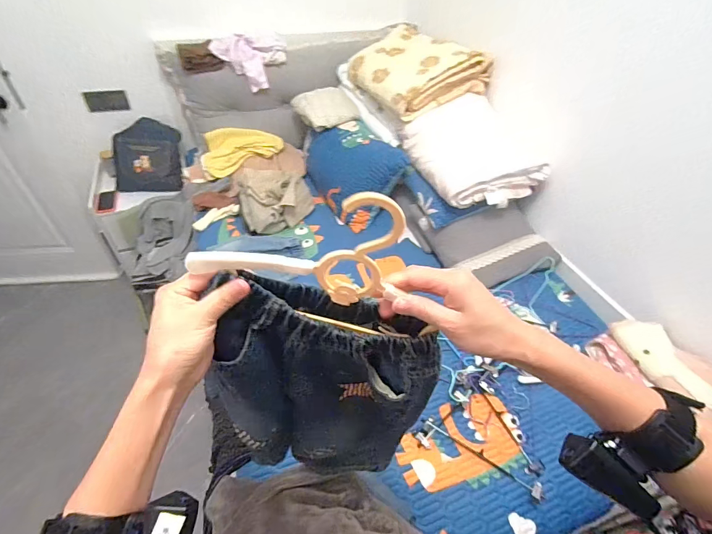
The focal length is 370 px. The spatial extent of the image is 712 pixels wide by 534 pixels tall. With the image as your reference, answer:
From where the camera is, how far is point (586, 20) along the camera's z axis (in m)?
1.093

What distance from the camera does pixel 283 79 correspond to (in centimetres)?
157.6

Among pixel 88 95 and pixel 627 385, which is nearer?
pixel 627 385

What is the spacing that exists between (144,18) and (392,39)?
1060mm

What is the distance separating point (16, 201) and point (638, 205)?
7.362 ft

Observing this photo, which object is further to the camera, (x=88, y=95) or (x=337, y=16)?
(x=337, y=16)

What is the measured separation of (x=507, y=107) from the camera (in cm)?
147.9

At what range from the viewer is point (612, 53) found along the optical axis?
3.430ft

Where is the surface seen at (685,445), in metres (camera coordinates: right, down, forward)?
(0.239, 0.130, 0.266)

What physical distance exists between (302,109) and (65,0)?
91.9 cm

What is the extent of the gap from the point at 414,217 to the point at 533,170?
42.2cm

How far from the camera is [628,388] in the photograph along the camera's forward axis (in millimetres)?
283

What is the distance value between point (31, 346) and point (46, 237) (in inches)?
18.71

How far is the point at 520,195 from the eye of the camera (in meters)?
1.222

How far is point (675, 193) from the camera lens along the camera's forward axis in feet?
3.143

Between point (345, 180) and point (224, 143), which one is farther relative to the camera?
point (224, 143)

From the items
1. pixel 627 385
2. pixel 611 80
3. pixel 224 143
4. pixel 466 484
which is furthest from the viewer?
pixel 224 143

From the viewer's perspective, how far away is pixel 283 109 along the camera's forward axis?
163.1 centimetres

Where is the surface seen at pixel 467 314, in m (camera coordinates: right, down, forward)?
(0.091, 0.038, 0.298)

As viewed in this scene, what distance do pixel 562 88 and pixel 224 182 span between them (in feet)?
4.306

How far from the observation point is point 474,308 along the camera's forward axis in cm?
29.7

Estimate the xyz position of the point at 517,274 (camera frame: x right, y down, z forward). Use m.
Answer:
(0.543, 0.026, 1.231)

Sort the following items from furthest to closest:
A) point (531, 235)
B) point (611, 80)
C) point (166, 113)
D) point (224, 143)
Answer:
point (166, 113), point (224, 143), point (531, 235), point (611, 80)
